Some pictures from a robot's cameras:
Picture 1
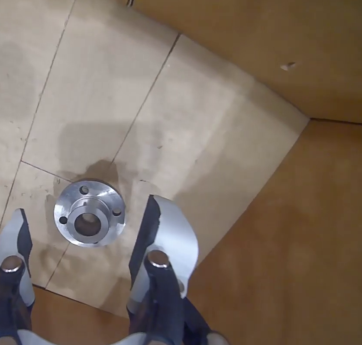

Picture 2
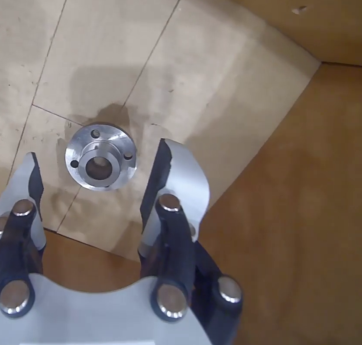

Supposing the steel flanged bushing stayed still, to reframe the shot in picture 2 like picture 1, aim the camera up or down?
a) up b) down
a) up
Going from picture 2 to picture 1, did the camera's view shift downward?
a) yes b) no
b) no
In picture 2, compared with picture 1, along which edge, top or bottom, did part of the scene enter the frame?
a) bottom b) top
a) bottom
